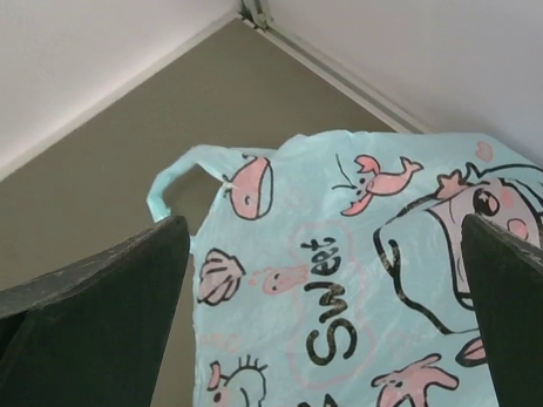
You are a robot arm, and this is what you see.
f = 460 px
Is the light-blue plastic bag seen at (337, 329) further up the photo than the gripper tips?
no
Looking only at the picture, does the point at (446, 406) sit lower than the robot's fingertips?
yes
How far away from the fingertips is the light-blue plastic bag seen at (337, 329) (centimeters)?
roughly 19.2 cm
